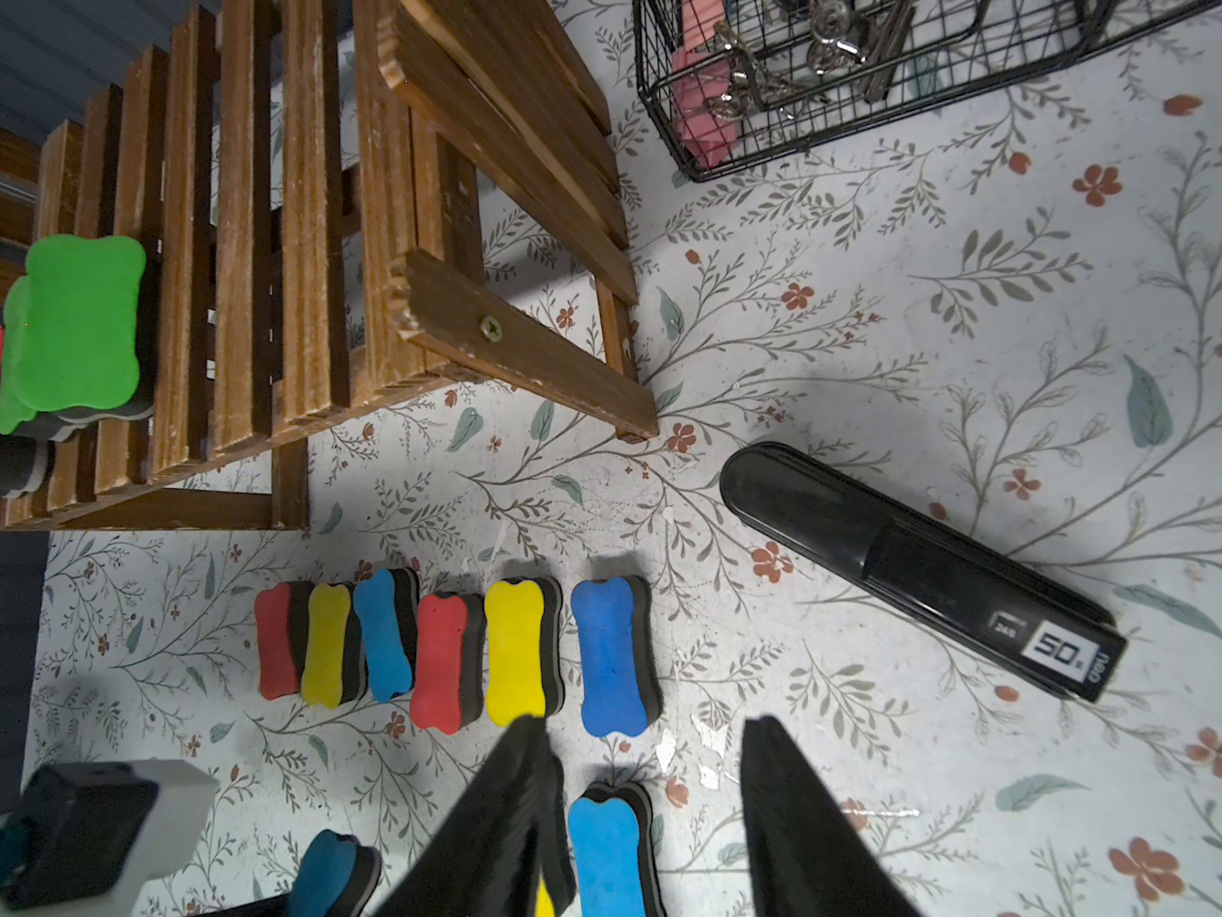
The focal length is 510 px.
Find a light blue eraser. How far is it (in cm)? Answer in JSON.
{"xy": [605, 858], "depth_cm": 24.6}
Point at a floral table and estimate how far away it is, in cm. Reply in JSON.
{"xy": [467, 513], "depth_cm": 32.9}
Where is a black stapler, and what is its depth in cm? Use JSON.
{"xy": [916, 571], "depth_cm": 18.5}
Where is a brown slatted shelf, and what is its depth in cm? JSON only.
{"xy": [297, 238], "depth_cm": 18.9}
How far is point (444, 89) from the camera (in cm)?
16.6
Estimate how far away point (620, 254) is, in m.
0.285
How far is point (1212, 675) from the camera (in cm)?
18.7
